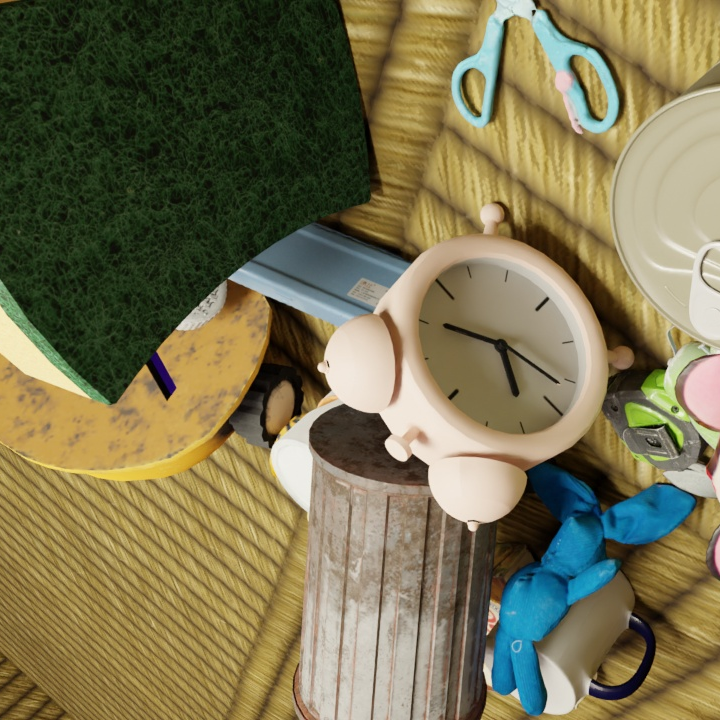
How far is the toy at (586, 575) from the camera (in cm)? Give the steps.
Endpoints: (682, 490), (523, 709)
True span ≈ 17.7 cm
Span in pixels = sqrt((682 - 523)^2 + (709 - 490)^2) = 271 px
Focal length ≈ 920 px
Distance = focal length * true span / span in pixels = 920 * 17.7 / 271 = 60.1 cm
